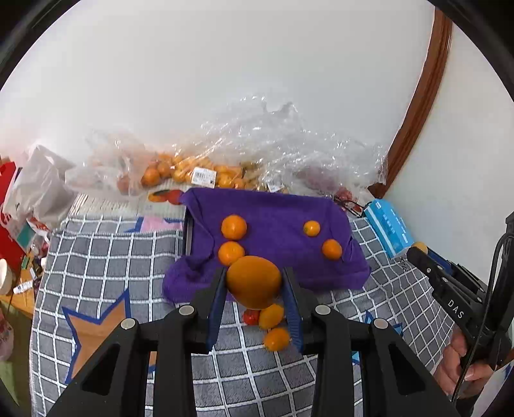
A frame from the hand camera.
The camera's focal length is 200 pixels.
Question: Answer farther or closer: relative to the camera, which way must the large orange located at (233,225) move to reach the big orange-yellow fruit located at (254,280)? Format: JSON
Answer: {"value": "closer"}

Question: Does the big orange-yellow fruit located at (254,280) lie farther from the camera than the purple towel located at (275,219), or closer to it? Format: JSON
Answer: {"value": "closer"}

Question: The red fruit located at (250,316) is staying where it is; to get the big orange-yellow fruit located at (254,280) there, must it go farther from the camera or closer to it? Format: JSON
Answer: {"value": "farther"}

Question: I need the big orange-yellow fruit located at (254,280) at the grey checked cloth located at (95,261). Do I move it left or right in the picture? Format: JSON
Answer: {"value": "left"}

Question: Is the large orange located at (233,225) sitting left or right of the grey checked cloth located at (95,261) in the photo? Format: JSON
Answer: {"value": "right"}

Question: Destination is the purple towel located at (275,219). Moving the grey checked cloth located at (95,261) there: closer to the camera or farther from the camera? Format: JSON
Answer: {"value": "farther"}

Question: To place the red fruit located at (250,316) at the grey checked cloth located at (95,261), which direction across the image would it travel, left or right? Format: JSON
Answer: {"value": "left"}

